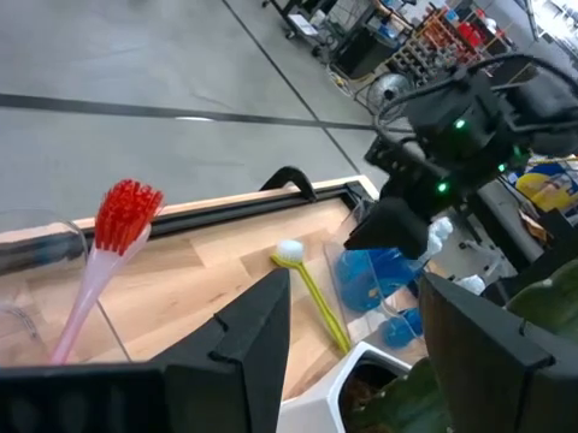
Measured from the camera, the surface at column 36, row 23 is 188cm away.
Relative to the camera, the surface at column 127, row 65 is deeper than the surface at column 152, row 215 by 179cm.
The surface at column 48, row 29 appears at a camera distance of 191cm.
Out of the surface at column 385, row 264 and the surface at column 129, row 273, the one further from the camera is the surface at column 385, row 264.
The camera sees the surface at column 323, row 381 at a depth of 33cm.
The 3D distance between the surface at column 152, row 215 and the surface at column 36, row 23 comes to 208cm.
